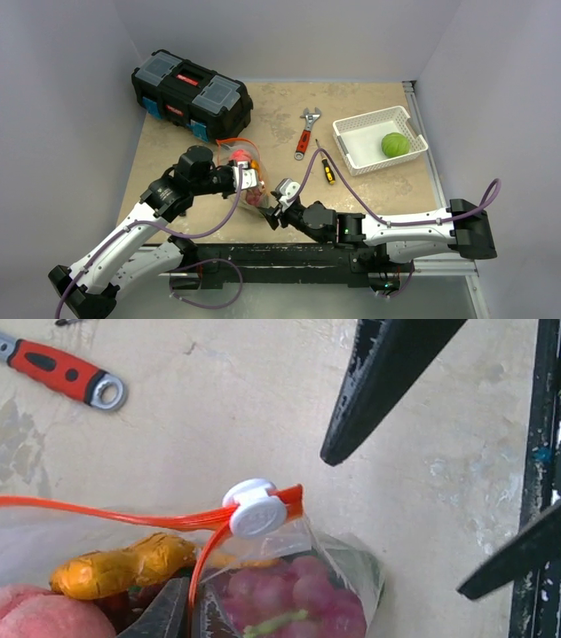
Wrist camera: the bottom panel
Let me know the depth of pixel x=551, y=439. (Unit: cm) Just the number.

34.4

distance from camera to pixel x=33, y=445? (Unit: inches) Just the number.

17.0

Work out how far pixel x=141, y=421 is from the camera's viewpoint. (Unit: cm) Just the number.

41.4

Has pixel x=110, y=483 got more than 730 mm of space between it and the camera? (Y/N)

N

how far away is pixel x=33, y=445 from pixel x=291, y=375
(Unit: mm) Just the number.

241

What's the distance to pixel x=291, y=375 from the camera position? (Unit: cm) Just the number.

39.6

